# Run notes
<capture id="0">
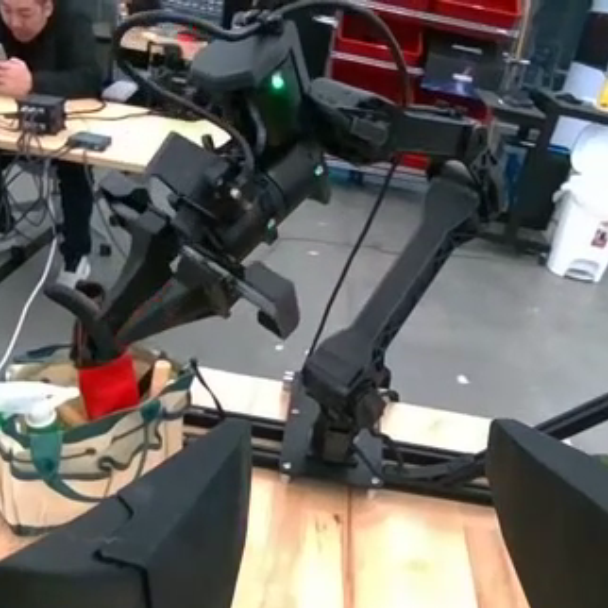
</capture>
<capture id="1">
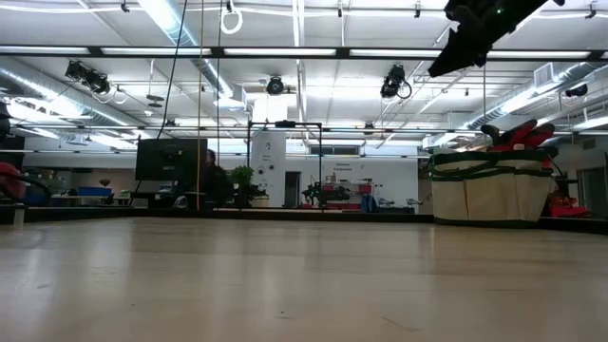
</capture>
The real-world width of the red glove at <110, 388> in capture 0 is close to 0.055 metres.
